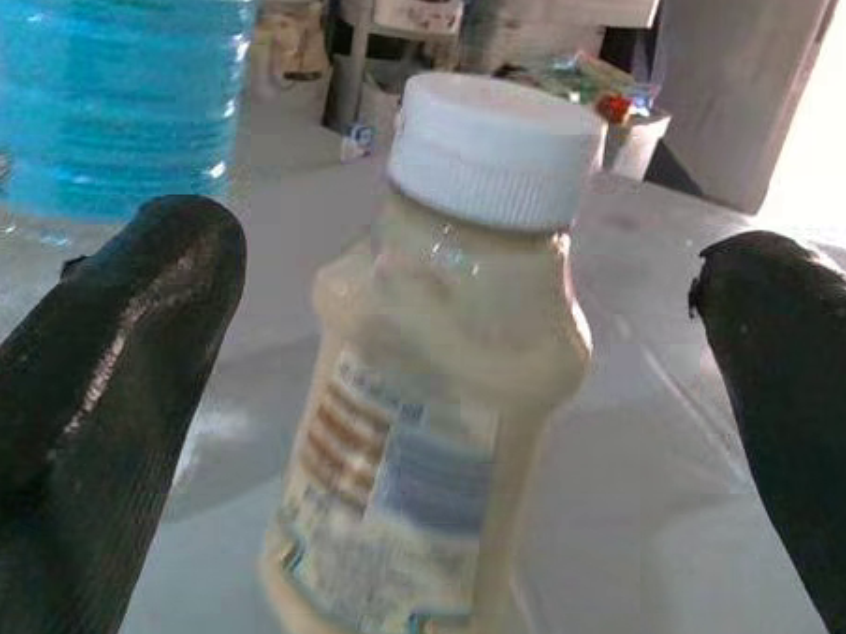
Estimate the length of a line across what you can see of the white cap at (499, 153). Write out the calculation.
Physical span ≈ 3.5 cm
Edges: (398, 129), (584, 175)
Span in pixels = √((584 − 398)² + (175 − 129)²) = 192 px
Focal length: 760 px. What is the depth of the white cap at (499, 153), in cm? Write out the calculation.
Depth = focal length × physical span ÷ span in pixels = 760 × 3.5 ÷ 192 = 13.9 cm
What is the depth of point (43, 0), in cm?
14.3
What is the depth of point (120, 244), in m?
0.085
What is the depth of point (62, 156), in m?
0.150
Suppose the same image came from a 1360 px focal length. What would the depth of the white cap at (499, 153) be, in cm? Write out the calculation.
Depth = focal length × physical span ÷ span in pixels = 1360 × 3.5 ÷ 192 = 24.8 cm
